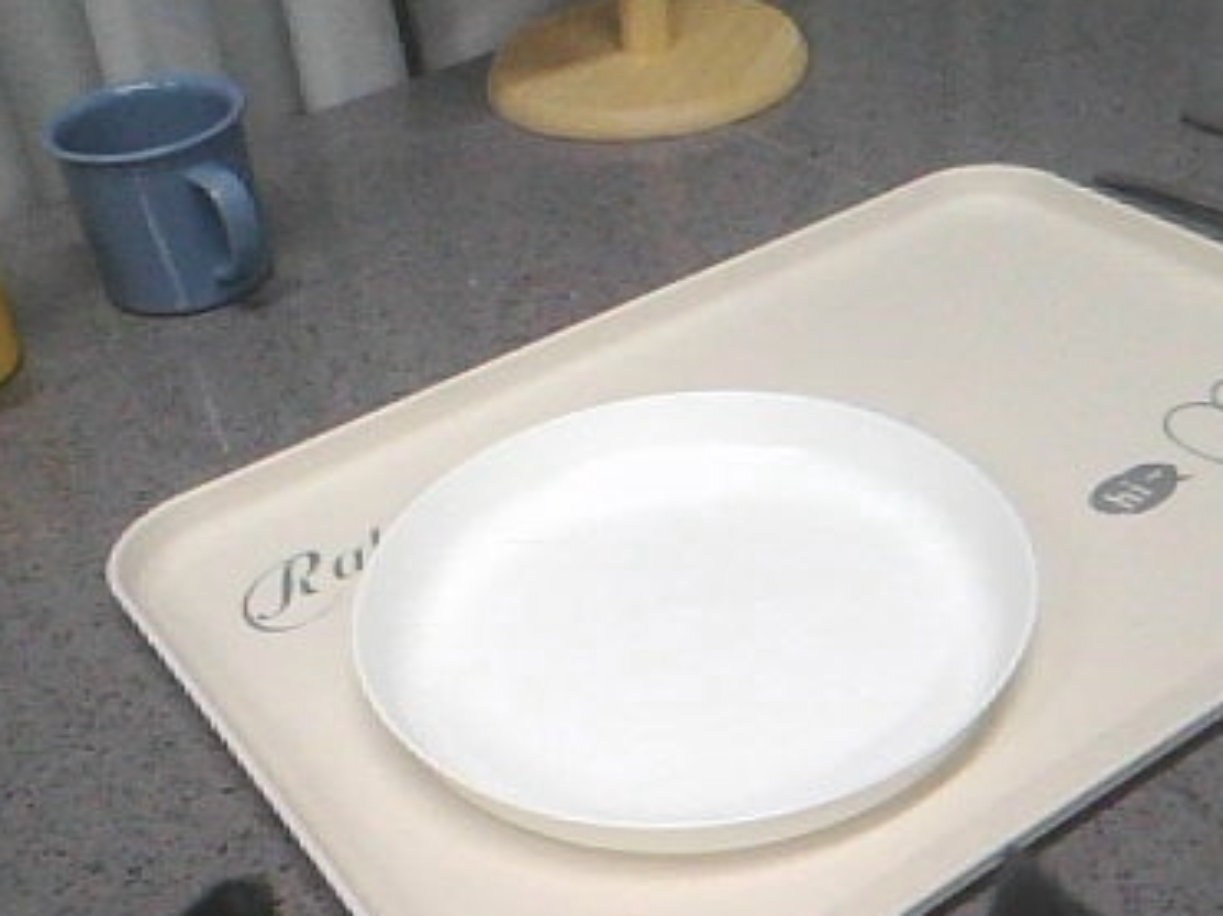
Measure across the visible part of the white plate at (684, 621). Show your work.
Physical span ≈ 17.9 cm
Opposite edges: (354, 622), (1030, 622)
Span in the image = 1030 − 354 = 676 px
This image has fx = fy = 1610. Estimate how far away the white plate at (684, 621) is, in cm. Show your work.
Distance = focal length × physical span ÷ span in the image = 1610 × 17.9 ÷ 676 = 42.6 cm
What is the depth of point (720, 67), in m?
0.744
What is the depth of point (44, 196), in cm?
74.0
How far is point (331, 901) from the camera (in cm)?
39.0
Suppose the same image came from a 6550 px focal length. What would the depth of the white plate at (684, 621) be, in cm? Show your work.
Distance = focal length × physical span ÷ span in the image = 6550 × 17.9 ÷ 676 = 173.4 cm
